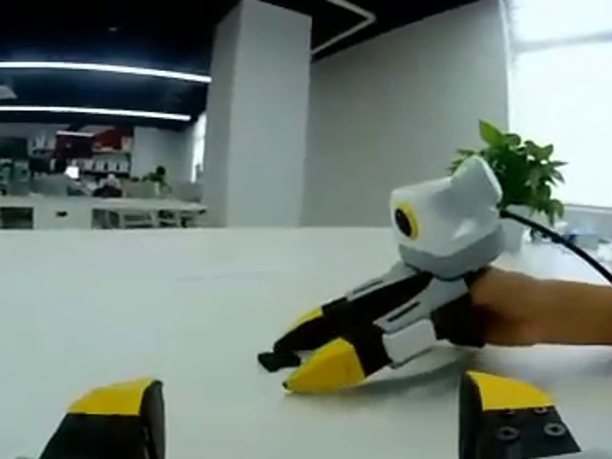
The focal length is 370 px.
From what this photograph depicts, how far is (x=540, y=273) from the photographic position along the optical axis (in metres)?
0.606

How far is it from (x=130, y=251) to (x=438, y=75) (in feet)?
9.168

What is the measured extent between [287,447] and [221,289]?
30.5 centimetres

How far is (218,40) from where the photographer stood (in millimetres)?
3289

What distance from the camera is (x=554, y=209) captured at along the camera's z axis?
88.6cm

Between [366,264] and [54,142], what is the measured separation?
540.3 cm

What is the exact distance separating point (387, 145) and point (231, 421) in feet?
10.439

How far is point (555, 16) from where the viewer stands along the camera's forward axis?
183.3 cm

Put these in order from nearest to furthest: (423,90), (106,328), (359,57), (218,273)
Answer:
(106,328) → (218,273) → (423,90) → (359,57)

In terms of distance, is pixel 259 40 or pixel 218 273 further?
pixel 259 40

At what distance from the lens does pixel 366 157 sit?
3358mm

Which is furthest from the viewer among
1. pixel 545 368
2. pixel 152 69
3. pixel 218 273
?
pixel 152 69

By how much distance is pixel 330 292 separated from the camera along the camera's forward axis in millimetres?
463

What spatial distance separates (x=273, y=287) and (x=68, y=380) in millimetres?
306

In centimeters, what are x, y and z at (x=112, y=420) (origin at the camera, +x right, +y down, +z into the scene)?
(-5.0, 5.1, 7.7)

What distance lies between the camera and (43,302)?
12.03 inches

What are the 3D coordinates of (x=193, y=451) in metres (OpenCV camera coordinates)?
(-0.054, 0.109, 0.149)

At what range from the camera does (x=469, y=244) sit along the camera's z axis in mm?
235

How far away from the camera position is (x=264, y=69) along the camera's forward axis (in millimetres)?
3102

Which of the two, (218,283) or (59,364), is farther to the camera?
(218,283)

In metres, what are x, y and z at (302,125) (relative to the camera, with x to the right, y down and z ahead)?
(-0.032, -1.001, 3.423)

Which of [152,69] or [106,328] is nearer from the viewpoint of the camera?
[106,328]

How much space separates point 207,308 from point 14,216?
8.487 ft
